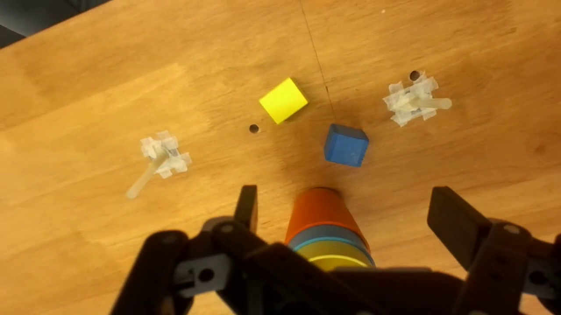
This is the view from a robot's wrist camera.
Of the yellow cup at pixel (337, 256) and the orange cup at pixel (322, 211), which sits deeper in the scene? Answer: the orange cup
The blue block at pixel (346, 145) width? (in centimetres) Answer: approximately 3.8 cm
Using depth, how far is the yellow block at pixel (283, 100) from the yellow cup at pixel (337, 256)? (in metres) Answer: approximately 0.140 m
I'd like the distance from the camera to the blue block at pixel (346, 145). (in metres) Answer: approximately 0.297 m
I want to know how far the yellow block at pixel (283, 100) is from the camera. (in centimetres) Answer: approximately 28.5 cm
